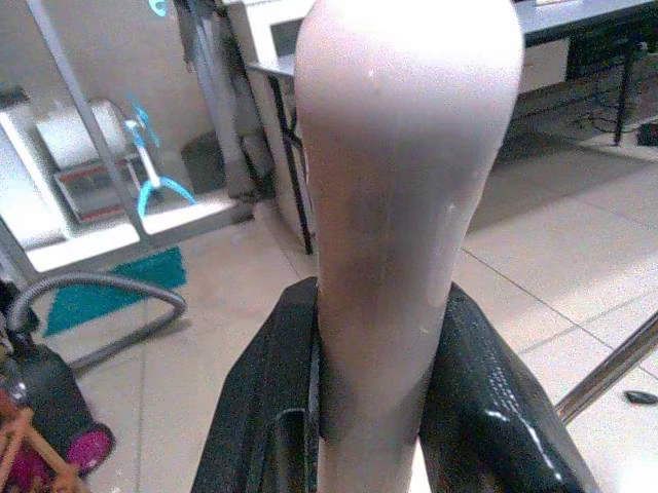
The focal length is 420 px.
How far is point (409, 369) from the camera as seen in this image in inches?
2.64

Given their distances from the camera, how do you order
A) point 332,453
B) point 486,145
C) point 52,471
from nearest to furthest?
point 486,145, point 332,453, point 52,471

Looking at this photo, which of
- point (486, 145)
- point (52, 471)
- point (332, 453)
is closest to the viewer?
point (486, 145)

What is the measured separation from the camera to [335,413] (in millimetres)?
74

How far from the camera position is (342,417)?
0.242ft

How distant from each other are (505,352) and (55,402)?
1117 mm

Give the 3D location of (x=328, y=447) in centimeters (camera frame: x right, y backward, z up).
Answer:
(-0.1, -8.0, -3.9)

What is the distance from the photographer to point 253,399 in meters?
0.06

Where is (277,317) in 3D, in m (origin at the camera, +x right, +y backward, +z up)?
(-0.009, -0.073, -0.012)

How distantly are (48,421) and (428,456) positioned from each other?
43.48 inches

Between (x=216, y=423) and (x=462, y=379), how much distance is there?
38 millimetres

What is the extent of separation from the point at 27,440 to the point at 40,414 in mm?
89

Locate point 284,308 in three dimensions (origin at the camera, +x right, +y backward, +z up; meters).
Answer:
(-0.008, -0.074, -0.011)

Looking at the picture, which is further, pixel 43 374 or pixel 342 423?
pixel 43 374

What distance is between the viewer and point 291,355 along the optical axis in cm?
6.5

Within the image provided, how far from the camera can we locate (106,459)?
98.9cm

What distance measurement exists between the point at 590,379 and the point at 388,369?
0.34 m

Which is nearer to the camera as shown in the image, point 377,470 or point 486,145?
point 486,145

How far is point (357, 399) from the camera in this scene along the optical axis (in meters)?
0.07

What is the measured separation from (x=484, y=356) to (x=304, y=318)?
0.03 meters

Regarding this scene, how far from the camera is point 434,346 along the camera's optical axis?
0.07 meters

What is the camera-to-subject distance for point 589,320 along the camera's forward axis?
1.04m
